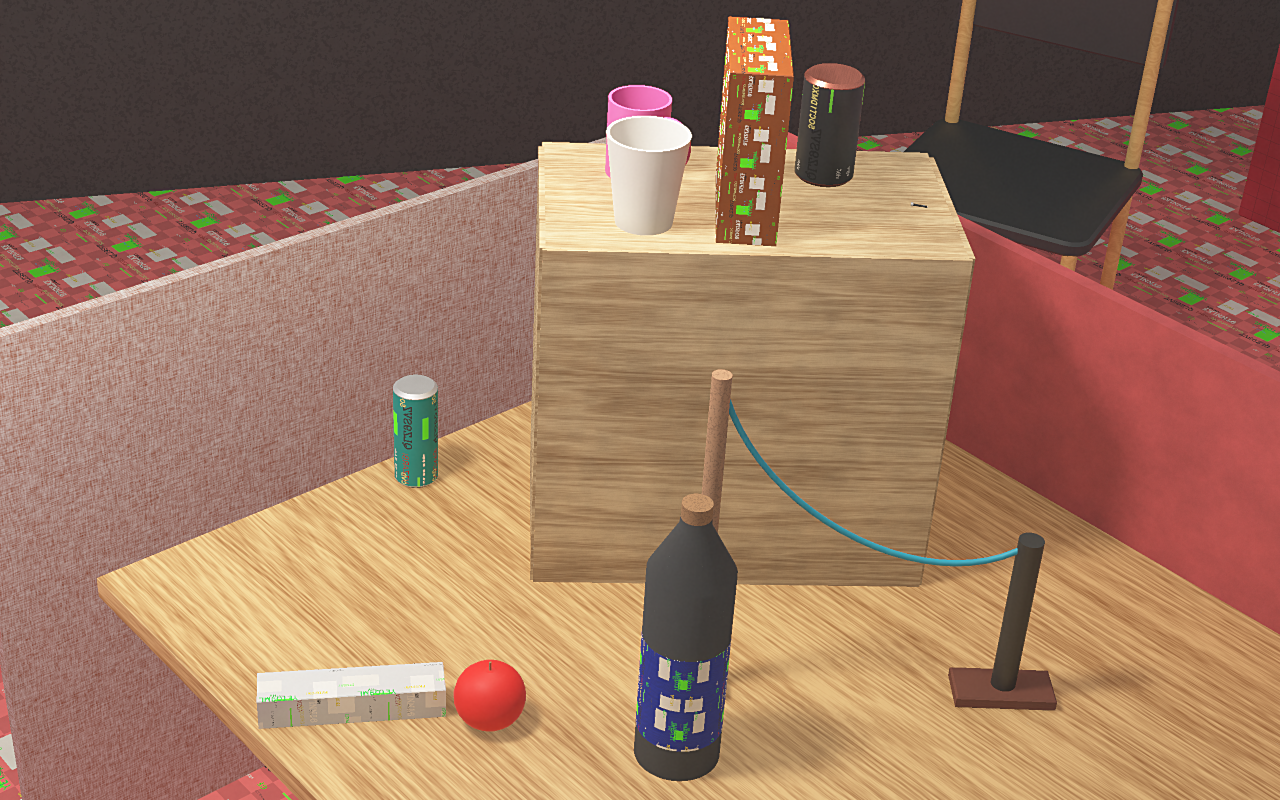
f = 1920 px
the cup at pixel [646, 172] depth from viewpoint:
6 feet
the can at pixel [829, 124] depth estimate:
7 feet
point [531, 112] range from camera:
15 feet
lens-to-box at pixel [753, 131] distance:
6 feet
distance from camera to point [257, 81]:
15 feet
measured distance the box at pixel [753, 131] to point [898, 739]:
2 feet
